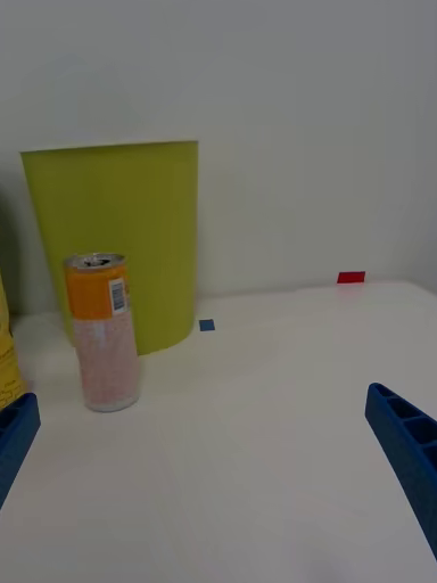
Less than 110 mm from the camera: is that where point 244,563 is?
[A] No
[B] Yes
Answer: A
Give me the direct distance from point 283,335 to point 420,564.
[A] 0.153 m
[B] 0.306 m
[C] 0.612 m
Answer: B
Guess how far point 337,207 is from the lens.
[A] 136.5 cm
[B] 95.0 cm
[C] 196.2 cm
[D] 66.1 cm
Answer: D
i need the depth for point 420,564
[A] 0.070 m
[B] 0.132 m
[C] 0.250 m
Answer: C
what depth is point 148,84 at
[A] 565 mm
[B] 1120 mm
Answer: A
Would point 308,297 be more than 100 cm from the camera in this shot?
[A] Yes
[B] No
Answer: B
